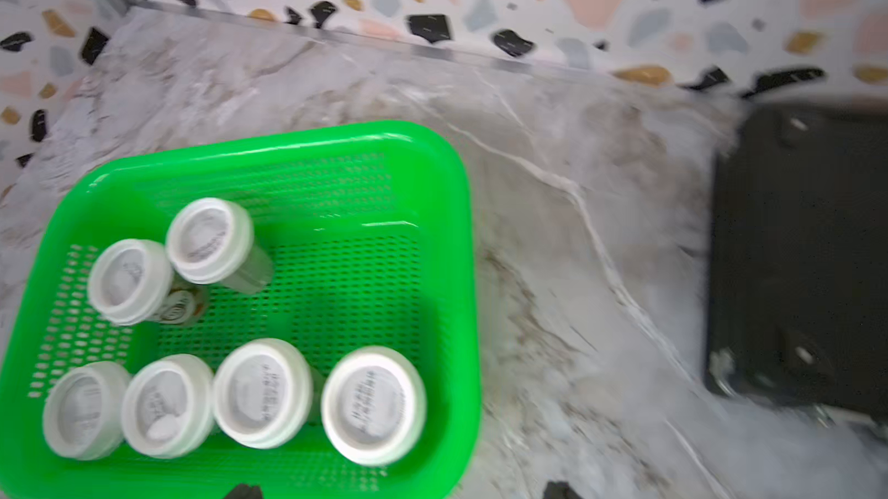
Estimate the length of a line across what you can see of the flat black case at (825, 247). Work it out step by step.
Physical span ≈ 20.0 cm
Edge pixels: (822, 407), (829, 104)
Apparent span = √((829 - 822)² + (407 - 104)²) = 303 px
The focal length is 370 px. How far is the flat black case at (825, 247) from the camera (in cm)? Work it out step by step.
Depth = focal length × physical span / apparent span = 370 × 20.0 / 303 = 24.4 cm
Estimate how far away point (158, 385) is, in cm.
28.6
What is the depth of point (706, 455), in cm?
27.1
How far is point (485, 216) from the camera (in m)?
0.36
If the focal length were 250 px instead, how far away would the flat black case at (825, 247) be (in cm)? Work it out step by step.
Depth = focal length × physical span / apparent span = 250 × 20.0 / 303 = 16.5 cm
